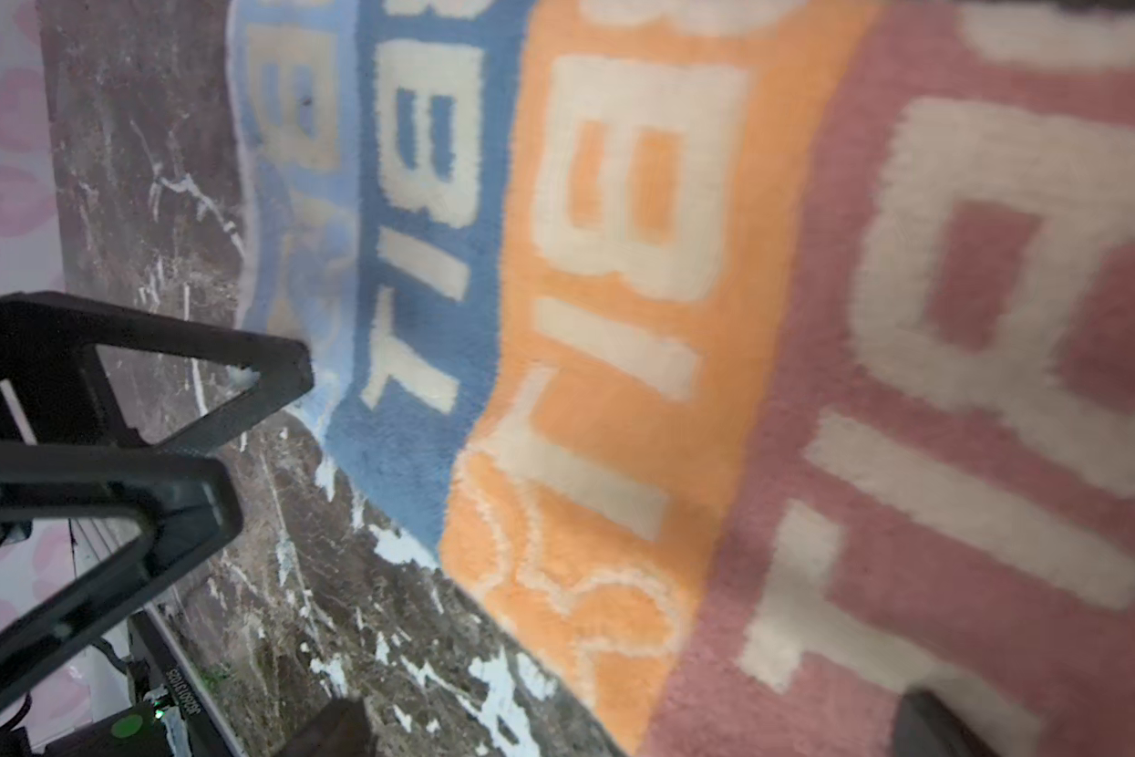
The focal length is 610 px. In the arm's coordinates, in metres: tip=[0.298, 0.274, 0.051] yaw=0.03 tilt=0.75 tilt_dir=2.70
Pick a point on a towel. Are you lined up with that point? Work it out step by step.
Towel: at (871, 343)
Going straight down, the gripper lands at: (705, 656)
Error right in the picture ≈ 0.027 m
Error up in the picture ≈ 0.055 m
Picture right, in the arm's axes = (cos(yaw), sin(yaw)) = (cos(0.03), sin(0.03)) = (1.000, 0.030)
Picture up, in the arm's axes = (-sin(yaw), cos(yaw)) = (-0.030, 1.000)
Move = error right * picture right + error up * picture up = 0.027 * (1.000, 0.030) + 0.055 * (-0.030, 1.000) = (0.025, 0.056) m
Goal = tip + move = (0.298, 0.274) + (0.025, 0.056) = (0.323, 0.330) m
Length of the move = sqrt(0.025^2 + 0.056^2) = 0.061 m
Lined up (within 0.02 m)? 0.061 >= 0.02, so no
